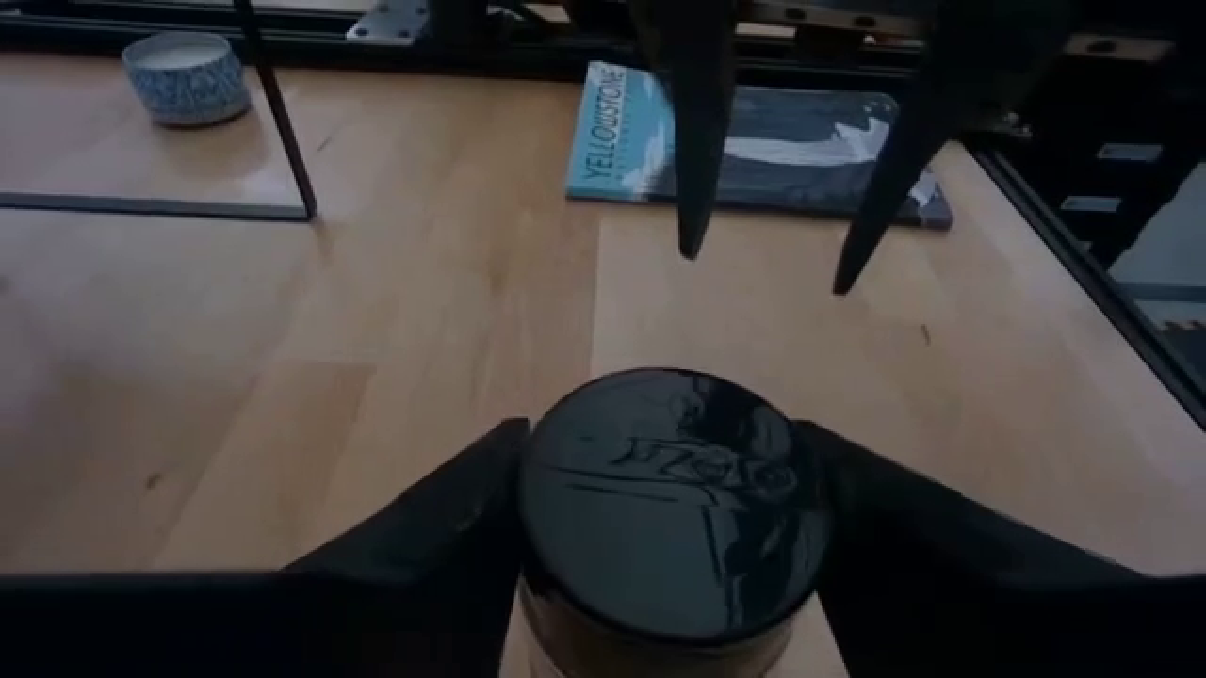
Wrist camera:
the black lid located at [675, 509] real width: 4.2 cm.
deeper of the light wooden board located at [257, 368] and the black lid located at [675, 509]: The light wooden board.
